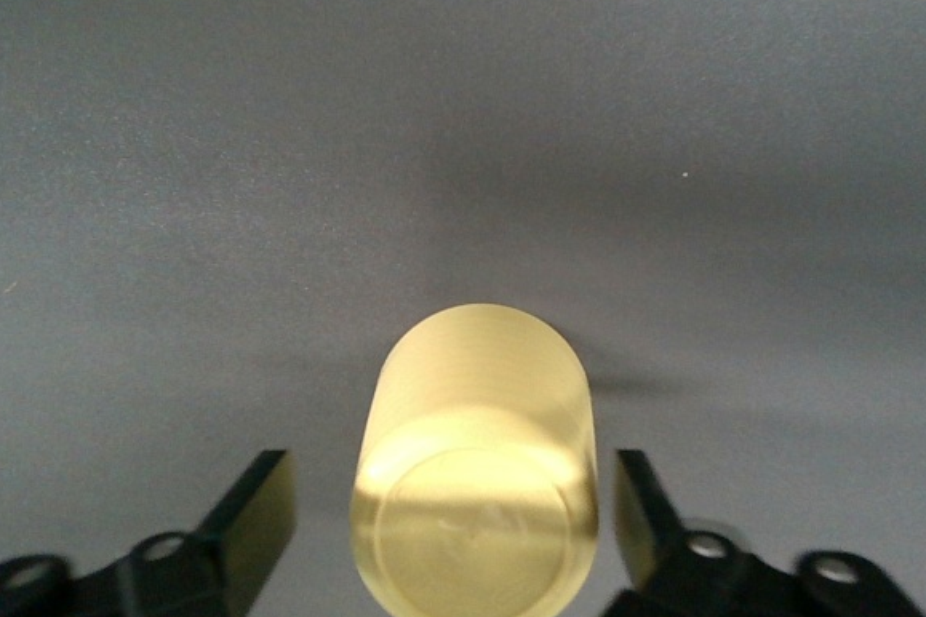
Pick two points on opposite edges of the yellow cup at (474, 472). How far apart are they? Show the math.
Real size ≈ 5.4 cm
Opposite edges: (357, 472), (595, 472)
Size in pixels = 595 − 357 = 238 px
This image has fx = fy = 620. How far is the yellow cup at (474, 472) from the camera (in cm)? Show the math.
Depth = focal length × real size / size in pixels = 620 × 5.4 / 238 = 14.1 cm
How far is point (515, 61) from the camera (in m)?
0.21
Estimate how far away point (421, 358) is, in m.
0.17
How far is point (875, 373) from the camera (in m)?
0.22
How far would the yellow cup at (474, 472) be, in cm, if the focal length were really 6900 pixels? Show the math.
Depth = focal length × real size / size in pixels = 6900 × 5.4 / 238 = 156.6 cm
